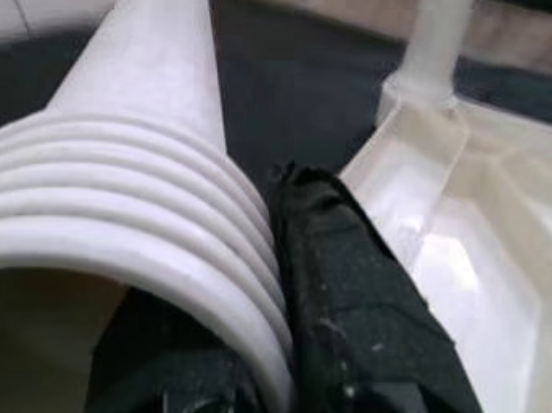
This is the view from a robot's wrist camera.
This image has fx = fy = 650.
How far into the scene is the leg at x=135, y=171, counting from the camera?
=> roughly 6.7 cm
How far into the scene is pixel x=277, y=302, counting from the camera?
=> roughly 7.1 cm
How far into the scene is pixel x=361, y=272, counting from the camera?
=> roughly 7.2 cm
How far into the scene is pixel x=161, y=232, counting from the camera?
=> roughly 6.2 cm
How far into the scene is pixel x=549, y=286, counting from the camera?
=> roughly 32.1 cm
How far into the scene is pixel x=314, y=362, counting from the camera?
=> roughly 6.3 cm
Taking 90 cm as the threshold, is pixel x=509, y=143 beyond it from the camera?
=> no
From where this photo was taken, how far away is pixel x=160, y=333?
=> roughly 6.2 cm
